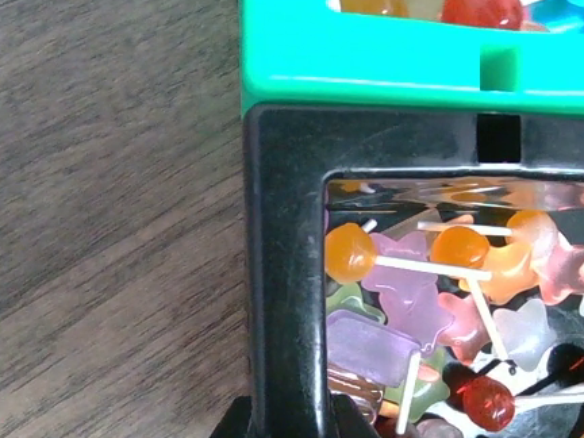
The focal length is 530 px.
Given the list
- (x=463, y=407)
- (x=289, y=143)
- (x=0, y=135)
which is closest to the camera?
(x=289, y=143)

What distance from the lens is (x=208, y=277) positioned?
0.143m

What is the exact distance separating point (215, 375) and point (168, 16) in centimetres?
9.7

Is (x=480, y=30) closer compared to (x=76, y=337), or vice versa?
(x=480, y=30)

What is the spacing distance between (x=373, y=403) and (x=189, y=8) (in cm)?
11.8

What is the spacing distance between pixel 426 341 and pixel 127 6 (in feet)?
0.398

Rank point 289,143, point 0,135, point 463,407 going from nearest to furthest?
1. point 289,143
2. point 0,135
3. point 463,407

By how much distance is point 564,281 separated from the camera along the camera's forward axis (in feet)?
0.524

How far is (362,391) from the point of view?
0.141m

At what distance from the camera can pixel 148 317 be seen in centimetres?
13.9

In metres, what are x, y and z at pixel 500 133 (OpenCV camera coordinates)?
(0.030, -0.012, 0.076)

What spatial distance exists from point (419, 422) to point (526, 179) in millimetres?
96

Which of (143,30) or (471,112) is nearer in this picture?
(471,112)

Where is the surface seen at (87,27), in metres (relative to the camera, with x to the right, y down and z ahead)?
(-0.053, -0.049, 0.137)

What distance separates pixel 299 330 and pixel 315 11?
1.65 inches

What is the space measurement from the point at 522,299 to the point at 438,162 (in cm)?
10.2

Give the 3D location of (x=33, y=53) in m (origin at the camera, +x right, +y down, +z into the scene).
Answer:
(-0.066, -0.042, 0.134)

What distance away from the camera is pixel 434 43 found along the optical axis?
7.3 centimetres

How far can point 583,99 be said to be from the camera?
0.257ft

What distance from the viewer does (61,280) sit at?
13.4 centimetres

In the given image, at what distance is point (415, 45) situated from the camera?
2.84 inches

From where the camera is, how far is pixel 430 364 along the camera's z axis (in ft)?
0.496
